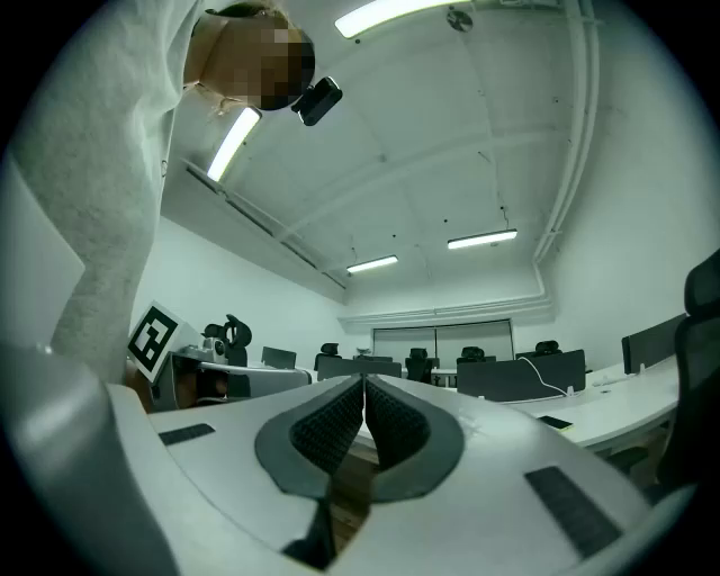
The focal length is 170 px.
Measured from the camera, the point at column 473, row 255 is 3.63 m away.
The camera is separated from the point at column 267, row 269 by 3.30 m.
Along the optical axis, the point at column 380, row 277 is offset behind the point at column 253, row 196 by 2.17 m.
